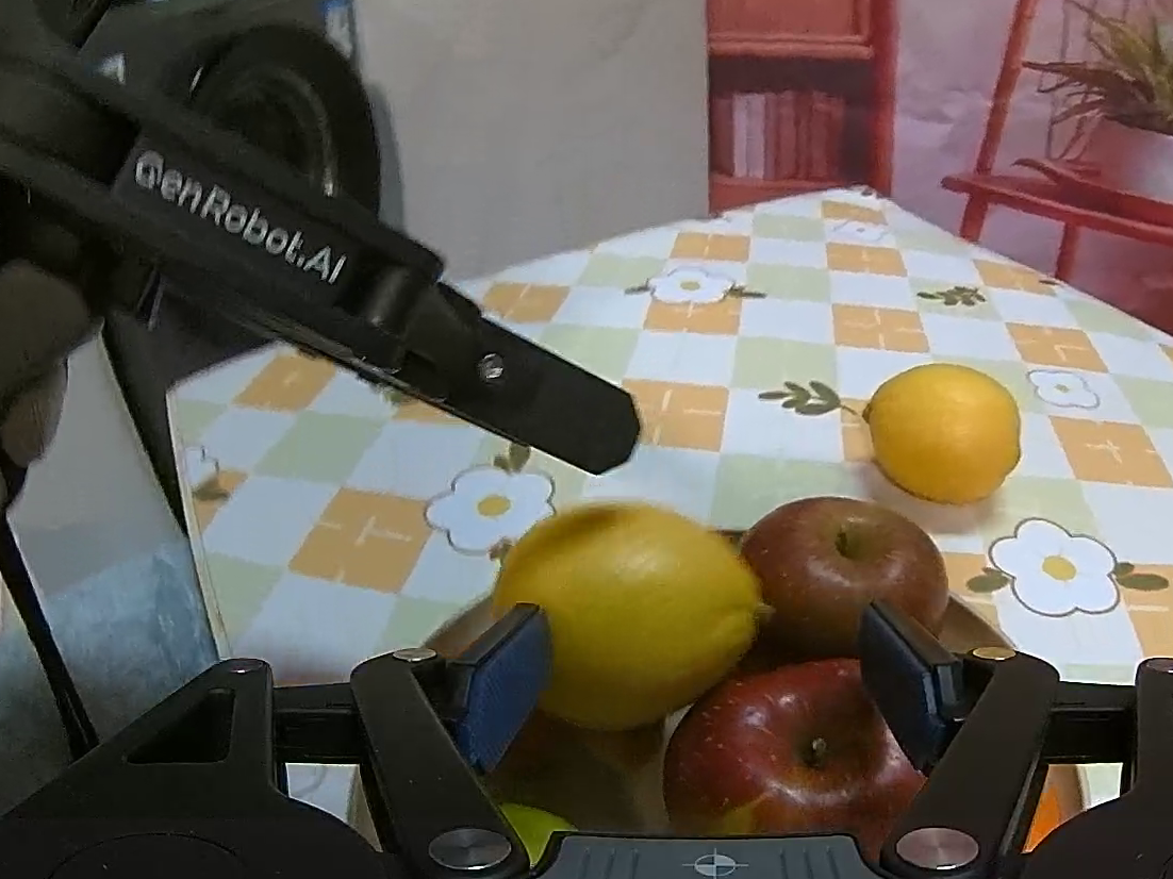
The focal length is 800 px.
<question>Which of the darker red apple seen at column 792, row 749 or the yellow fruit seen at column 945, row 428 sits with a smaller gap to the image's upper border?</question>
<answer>the yellow fruit</answer>
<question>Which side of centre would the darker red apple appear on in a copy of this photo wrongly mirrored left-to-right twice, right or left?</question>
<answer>right</answer>
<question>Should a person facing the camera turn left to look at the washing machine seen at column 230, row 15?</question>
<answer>no</answer>
